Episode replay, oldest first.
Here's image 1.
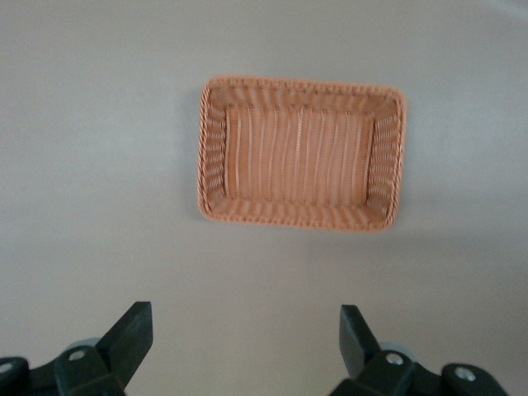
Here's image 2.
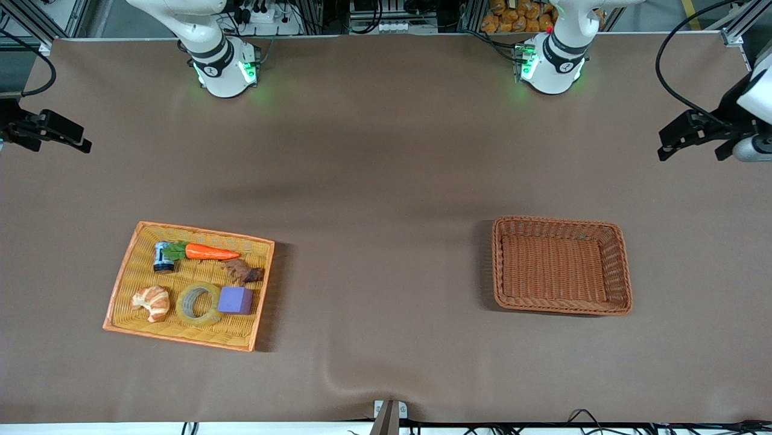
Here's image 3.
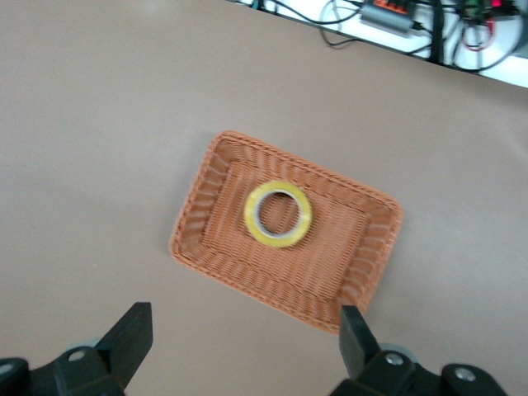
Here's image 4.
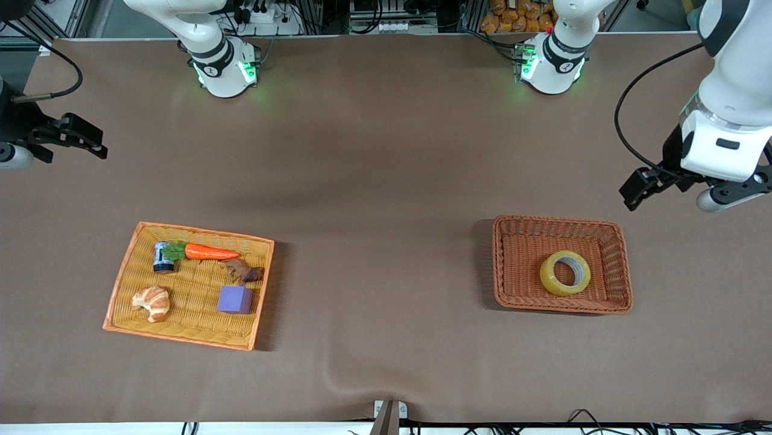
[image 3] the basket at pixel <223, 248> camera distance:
600 millimeters
